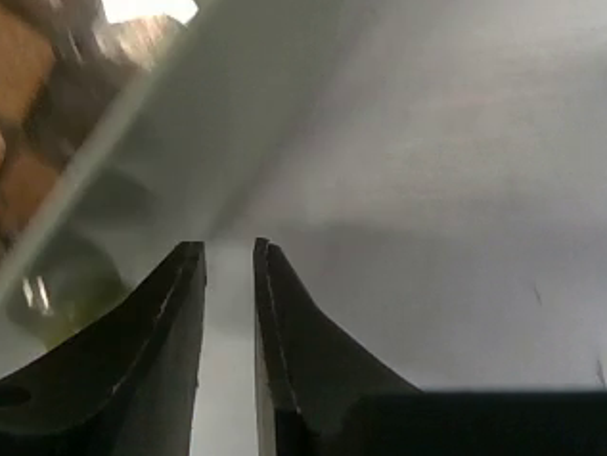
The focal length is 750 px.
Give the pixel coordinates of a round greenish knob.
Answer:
(64, 290)

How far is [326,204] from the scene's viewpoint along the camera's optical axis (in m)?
0.18

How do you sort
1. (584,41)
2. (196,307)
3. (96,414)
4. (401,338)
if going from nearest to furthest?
(96,414) < (196,307) < (584,41) < (401,338)

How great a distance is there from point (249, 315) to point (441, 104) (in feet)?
0.23

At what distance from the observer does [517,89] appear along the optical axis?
16.4 centimetres

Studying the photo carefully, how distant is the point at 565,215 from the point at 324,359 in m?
0.09

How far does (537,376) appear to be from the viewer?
17.0 cm

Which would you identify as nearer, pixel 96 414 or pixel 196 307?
pixel 96 414

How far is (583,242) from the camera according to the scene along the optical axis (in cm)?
16.3

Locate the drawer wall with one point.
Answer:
[238, 14]

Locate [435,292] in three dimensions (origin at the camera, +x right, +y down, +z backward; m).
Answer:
(0.030, 0.015, -0.176)

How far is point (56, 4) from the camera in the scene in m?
0.13

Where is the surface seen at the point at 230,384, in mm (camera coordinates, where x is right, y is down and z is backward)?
(-19, 41, -199)

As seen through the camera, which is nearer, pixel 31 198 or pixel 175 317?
pixel 175 317

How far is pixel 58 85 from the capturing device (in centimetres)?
13.2

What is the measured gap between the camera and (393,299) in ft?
0.59

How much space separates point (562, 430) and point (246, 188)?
158mm

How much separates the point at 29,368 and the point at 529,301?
11.6 cm

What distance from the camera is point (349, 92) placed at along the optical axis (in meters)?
0.18
